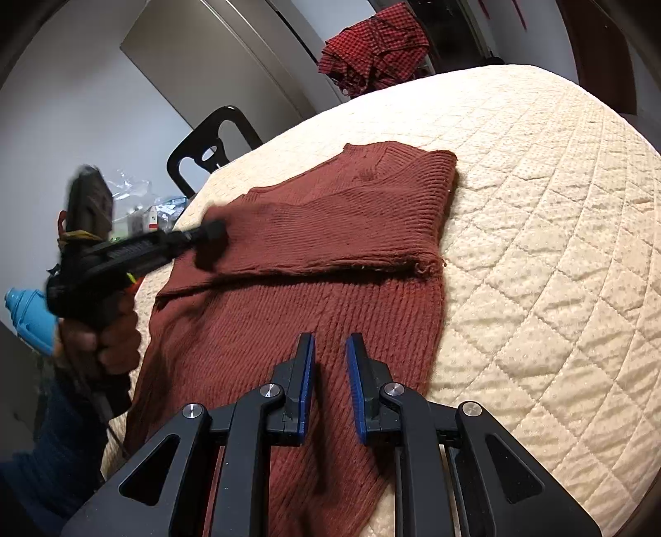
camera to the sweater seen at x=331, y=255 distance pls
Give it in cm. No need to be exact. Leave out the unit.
16
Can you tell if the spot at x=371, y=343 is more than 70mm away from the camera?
yes
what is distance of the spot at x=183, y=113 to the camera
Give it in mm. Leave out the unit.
922
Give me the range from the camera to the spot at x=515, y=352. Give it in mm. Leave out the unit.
84
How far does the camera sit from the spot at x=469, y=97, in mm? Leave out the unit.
223
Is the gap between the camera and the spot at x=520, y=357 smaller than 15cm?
yes
